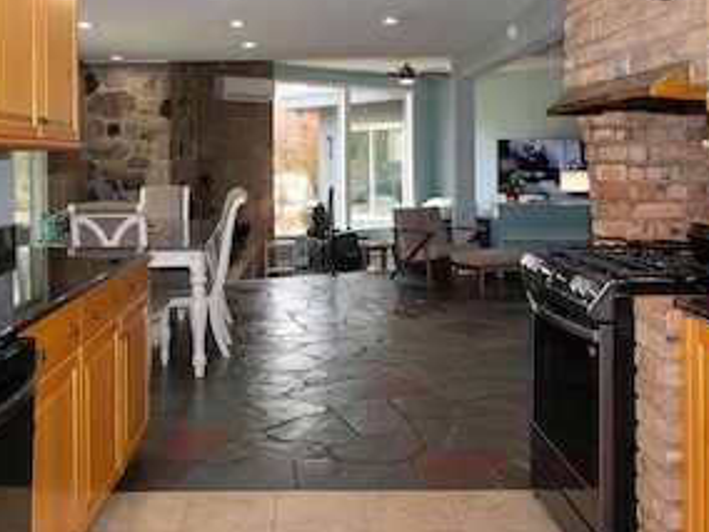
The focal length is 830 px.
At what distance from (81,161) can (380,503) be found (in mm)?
6758

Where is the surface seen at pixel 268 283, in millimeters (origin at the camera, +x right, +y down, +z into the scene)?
(-863, 156, 8253)

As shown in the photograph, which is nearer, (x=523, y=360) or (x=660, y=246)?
(x=660, y=246)

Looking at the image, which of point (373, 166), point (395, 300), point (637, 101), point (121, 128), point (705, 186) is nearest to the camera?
point (637, 101)

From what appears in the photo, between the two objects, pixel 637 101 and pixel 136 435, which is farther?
pixel 136 435

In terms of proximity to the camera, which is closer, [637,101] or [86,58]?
[637,101]

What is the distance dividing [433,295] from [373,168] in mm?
6258

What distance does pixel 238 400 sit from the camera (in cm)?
433

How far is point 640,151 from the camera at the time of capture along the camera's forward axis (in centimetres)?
314

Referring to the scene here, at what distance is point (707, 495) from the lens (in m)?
2.16

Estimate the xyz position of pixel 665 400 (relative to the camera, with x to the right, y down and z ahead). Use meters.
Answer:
(0.81, 0.35, 2.29)

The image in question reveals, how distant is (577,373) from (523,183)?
7760 millimetres

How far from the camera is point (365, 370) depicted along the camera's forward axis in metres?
4.95

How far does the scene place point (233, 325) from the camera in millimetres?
6162

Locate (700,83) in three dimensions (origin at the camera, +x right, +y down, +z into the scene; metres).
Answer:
(0.93, -0.49, 2.25)

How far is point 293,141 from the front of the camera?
42.7ft

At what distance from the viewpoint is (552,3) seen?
18.2 ft

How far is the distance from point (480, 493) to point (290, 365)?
1.99 m

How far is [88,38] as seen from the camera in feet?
22.9

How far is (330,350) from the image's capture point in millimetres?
5458

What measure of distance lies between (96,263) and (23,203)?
558cm

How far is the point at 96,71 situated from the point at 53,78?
6151 mm

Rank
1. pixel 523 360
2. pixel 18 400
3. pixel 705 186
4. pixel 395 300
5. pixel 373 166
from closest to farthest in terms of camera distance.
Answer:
pixel 18 400
pixel 705 186
pixel 523 360
pixel 395 300
pixel 373 166
